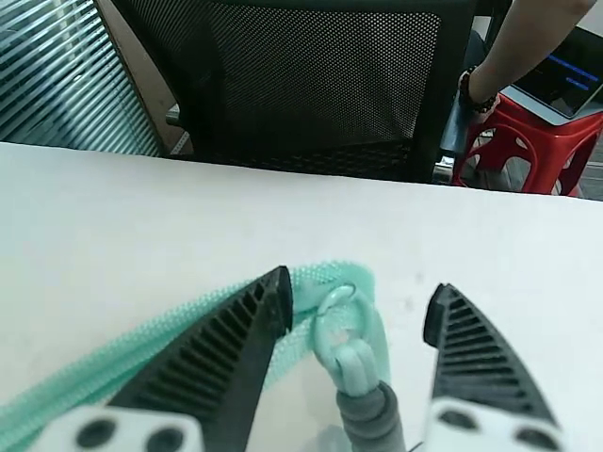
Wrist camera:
How far apart, point to point, are the spot at pixel 218,219 and the spot at pixel 286,185?
a: 0.058 meters
b: 0.099 meters
a: 0.058 meters
Say whether the spot at pixel 151,185 is located less than 0.15 meters from the camera that shot this.
a: Yes
b: No
b: No
what depth is the spot at pixel 218,219 at
a: 0.314 meters
b: 1.317 meters
c: 0.643 meters
a: 0.314 meters
